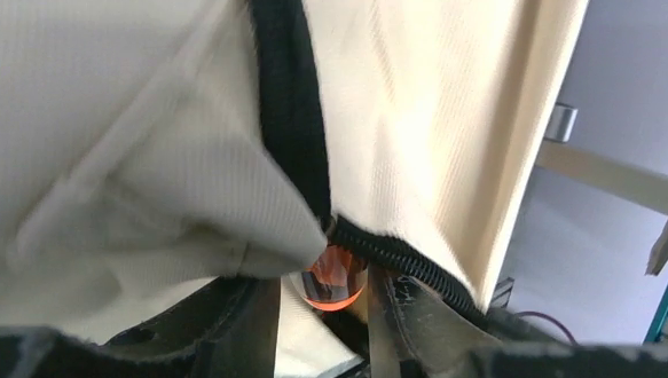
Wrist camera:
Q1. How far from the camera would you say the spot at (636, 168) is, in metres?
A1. 0.431 m

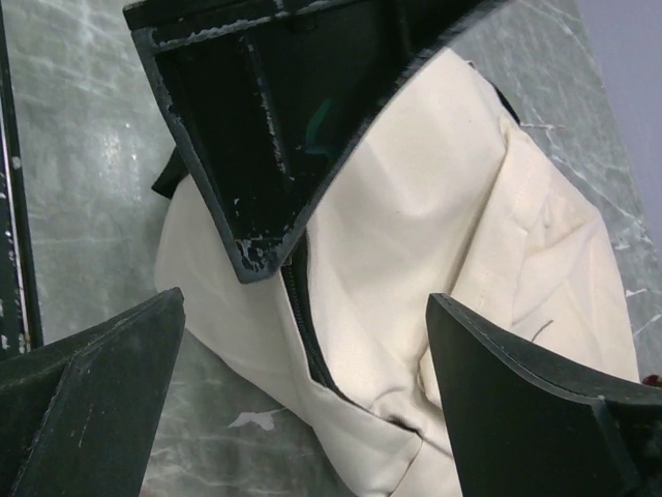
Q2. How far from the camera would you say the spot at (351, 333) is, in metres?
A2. 0.241 m

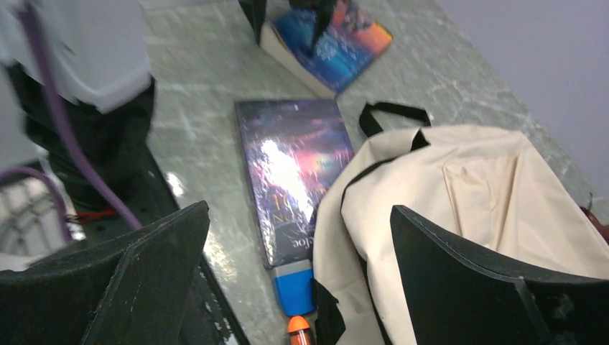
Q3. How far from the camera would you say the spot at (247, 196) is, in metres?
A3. 0.376 m

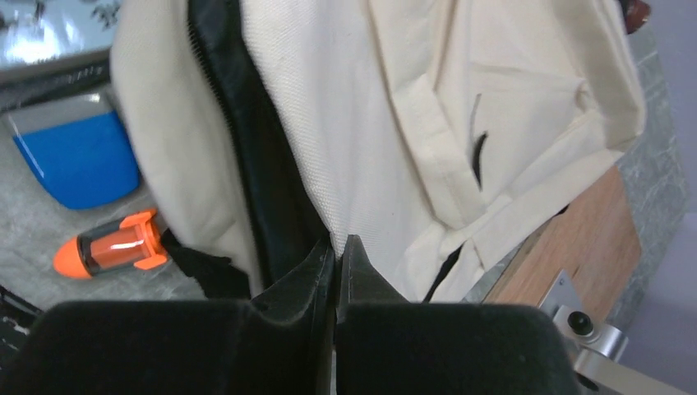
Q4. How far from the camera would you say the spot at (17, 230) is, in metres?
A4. 0.180 m

